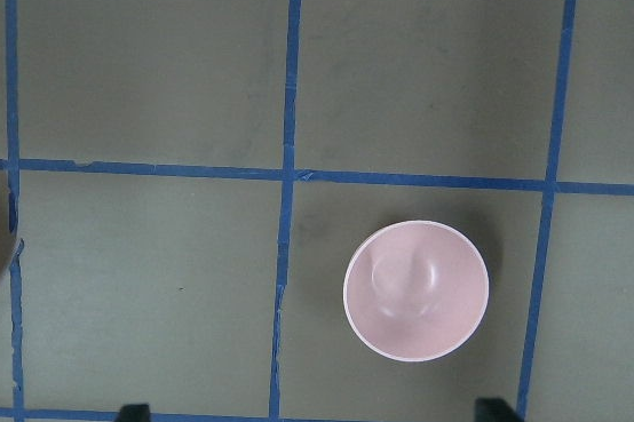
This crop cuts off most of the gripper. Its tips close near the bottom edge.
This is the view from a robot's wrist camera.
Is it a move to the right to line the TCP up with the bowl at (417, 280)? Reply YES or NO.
YES

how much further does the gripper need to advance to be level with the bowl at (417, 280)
The bowl at (417, 280) lies ahead of the gripper tips, along the gripper axis, by 13.2 inches.

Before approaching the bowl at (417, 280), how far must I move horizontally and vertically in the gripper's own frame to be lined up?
Aligning the claw with the bowl at (417, 280) in the gripper's frame takes 4.8 inches right and 1.2 inches down.

